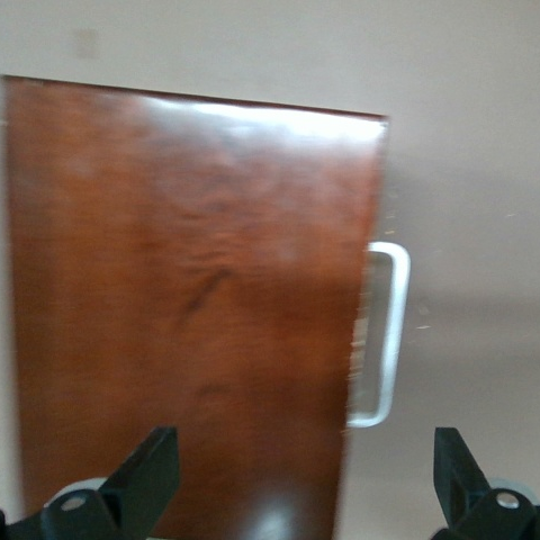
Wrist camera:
In the wrist image, what vertical offset does the handle have from the end effector's pointing axis in m? Answer in JSON. Count down as positive.
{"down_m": -0.057}
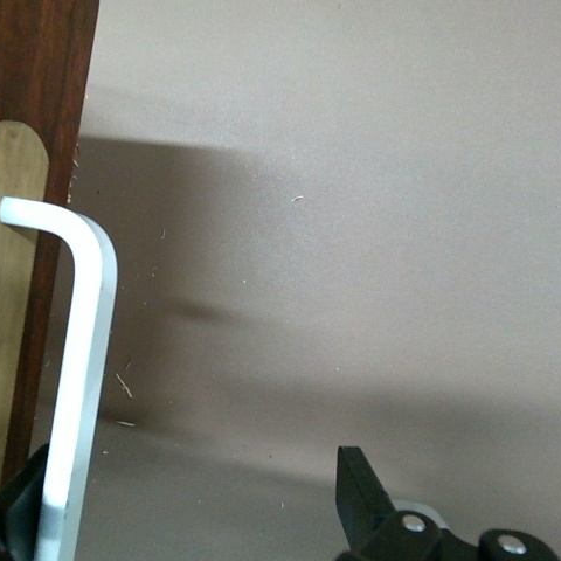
In the wrist image, what vertical offset does the white handle have from the end effector's pointing axis in m? Answer in JSON. Use signs: + is down.
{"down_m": -0.065}
